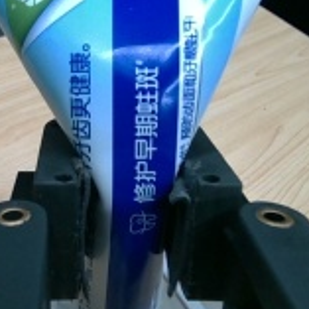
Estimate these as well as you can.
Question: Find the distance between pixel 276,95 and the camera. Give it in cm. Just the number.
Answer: 45.0

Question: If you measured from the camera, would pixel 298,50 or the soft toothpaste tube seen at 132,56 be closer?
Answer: soft toothpaste tube seen at 132,56

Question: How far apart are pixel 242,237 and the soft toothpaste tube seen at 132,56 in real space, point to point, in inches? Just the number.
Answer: 1.4

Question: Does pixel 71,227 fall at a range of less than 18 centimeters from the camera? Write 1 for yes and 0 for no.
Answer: 1

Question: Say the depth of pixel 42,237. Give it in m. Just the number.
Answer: 0.067

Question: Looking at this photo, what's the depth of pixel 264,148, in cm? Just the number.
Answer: 39.8

